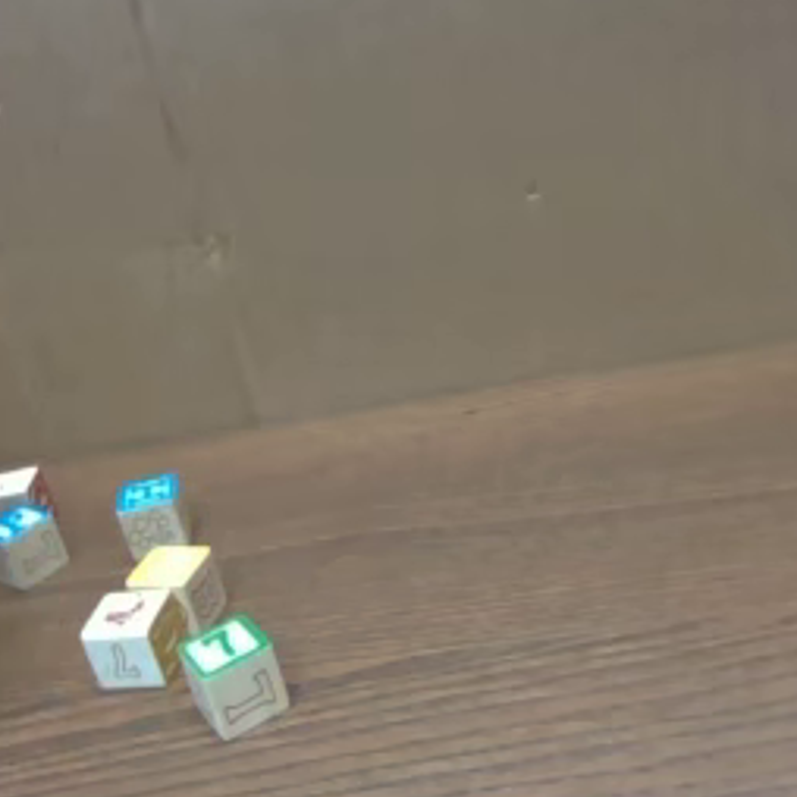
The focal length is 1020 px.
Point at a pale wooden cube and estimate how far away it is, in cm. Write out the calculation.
Pixel: (136, 629)
Endpoints: (133, 591), (133, 688)
Apparent size = 688 − 591 = 97 px
Physical size ≈ 4.0 cm
Depth = focal length × physical size ÷ apparent size = 1020 × 4.0 ÷ 97 = 42.1 cm
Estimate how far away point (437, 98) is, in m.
0.561
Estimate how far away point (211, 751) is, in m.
0.384
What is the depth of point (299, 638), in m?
0.439
